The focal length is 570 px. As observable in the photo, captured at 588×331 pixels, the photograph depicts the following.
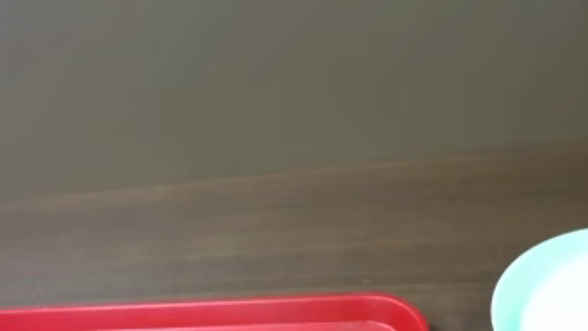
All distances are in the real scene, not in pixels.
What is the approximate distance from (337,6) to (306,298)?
12.18 inches

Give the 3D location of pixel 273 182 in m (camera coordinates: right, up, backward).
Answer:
(-0.021, -0.019, -0.650)

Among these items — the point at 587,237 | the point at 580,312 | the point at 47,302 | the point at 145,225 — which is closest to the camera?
the point at 580,312

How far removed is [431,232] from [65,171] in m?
0.502

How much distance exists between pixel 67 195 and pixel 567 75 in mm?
621

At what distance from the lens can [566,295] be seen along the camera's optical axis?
341 mm

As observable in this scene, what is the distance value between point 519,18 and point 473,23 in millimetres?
44

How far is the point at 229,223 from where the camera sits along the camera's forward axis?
583 mm

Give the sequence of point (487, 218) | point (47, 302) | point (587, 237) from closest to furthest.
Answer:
point (587, 237), point (487, 218), point (47, 302)

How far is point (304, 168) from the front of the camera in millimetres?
665

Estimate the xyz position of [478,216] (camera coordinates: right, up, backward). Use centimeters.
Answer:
(16.1, -4.5, -47.7)

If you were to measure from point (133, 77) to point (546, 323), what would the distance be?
520mm

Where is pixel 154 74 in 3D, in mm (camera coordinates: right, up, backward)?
(-155, 103, -663)

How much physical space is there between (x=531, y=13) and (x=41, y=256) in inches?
21.79

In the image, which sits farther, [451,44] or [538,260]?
[451,44]

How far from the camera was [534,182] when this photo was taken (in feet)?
1.662

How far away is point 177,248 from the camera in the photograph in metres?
0.562

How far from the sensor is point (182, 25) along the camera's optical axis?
628mm

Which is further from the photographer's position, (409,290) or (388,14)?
(388,14)

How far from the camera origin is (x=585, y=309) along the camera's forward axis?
0.333 meters

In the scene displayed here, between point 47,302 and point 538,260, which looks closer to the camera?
point 538,260

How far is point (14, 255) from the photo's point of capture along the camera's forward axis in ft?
2.089

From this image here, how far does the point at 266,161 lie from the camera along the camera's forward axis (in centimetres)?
67.5
